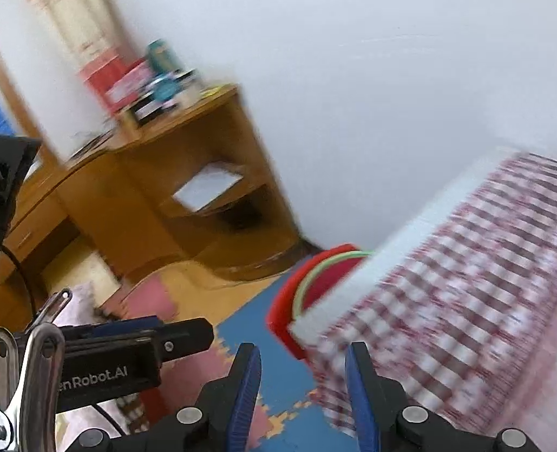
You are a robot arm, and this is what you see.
Ranking the spot at 182,101 and the spot at 124,247 by depth, the farther comes out as the spot at 124,247.
In the comparison between the spot at 177,44 and the spot at 233,242, the closer to the camera is the spot at 177,44.
The difference in camera distance, the spot at 204,262 minus the spot at 266,160, is 0.39 m.
As far as I can tell, the spot at 159,207 is 1.40 m from the camera.
The direct distance between the spot at 177,44 and the spot at 266,160 works out to 0.60 m.
